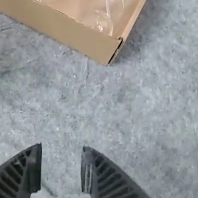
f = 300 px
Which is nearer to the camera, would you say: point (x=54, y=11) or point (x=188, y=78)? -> point (x=54, y=11)
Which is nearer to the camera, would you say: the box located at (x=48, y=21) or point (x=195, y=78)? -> the box located at (x=48, y=21)
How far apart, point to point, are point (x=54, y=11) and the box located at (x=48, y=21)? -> 2.0 cm
